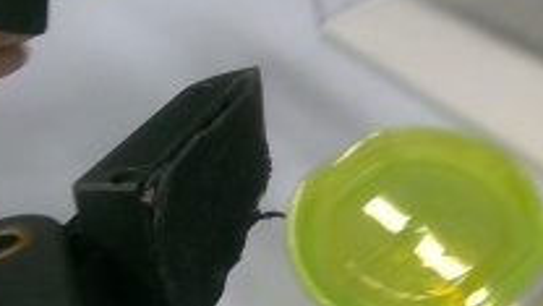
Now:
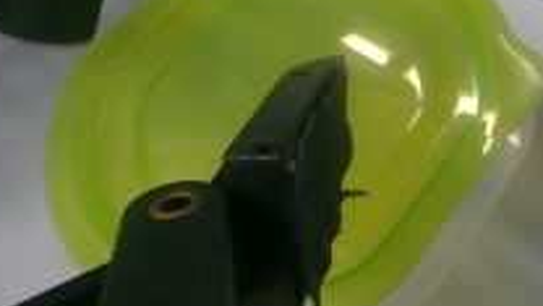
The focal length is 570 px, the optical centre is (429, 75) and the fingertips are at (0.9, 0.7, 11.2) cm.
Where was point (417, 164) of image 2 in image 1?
[475, 293]
